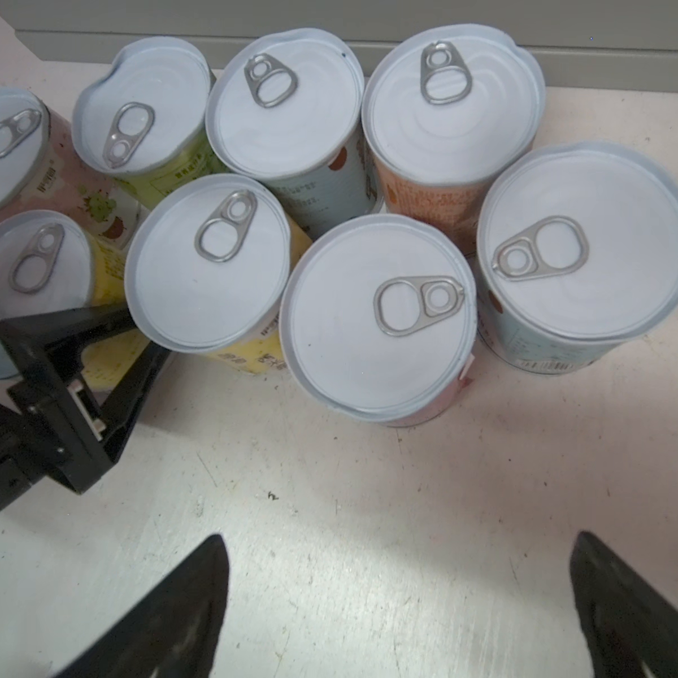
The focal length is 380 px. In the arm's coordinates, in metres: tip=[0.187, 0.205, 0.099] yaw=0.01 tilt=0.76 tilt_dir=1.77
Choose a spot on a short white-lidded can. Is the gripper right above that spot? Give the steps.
Short white-lidded can: at (590, 255)
Going straight down, the gripper lands at: (422, 506)
Gap right in the image ≈ 0.068 m
Gap up in the image ≈ 0.085 m
Image right, in the arm's axes = (cos(yaw), sin(yaw)) = (cos(0.01), sin(0.01)) = (1.000, 0.010)
Image up, in the arm's axes = (-sin(yaw), cos(yaw)) = (-0.010, 1.000)
Move = gap right * image right + gap up * image up = 0.068 * (1.000, 0.010) + 0.085 * (-0.010, 1.000) = (0.067, 0.086) m
New position = tip + move = (0.187, 0.205) + (0.067, 0.086) = (0.254, 0.291) m
Distance to move = sqrt(0.067^2 + 0.086^2) = 0.109 m
Lined up (within 0.02 m)? 0.109 >= 0.02, so no
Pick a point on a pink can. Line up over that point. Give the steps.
Pink can: at (3, 165)
Going straight down, the gripper lands at: (422, 506)
Gap right in the image ≈ -0.203 m
Gap up in the image ≈ 0.155 m
Image right, in the arm's axes = (cos(yaw), sin(yaw)) = (cos(0.01), sin(0.01)) = (1.000, 0.010)
Image up, in the arm's axes = (-sin(yaw), cos(yaw)) = (-0.010, 1.000)
Move = gap right * image right + gap up * image up = -0.203 * (1.000, 0.010) + 0.155 * (-0.010, 1.000) = (-0.205, 0.153) m
New position = tip + move = (0.187, 0.205) + (-0.205, 0.153) = (-0.018, 0.358) m
Distance to move = sqrt((-0.205)^2 + 0.153^2) = 0.256 m
Lined up before moving (within 0.02 m)? 0.256 >= 0.02, so no
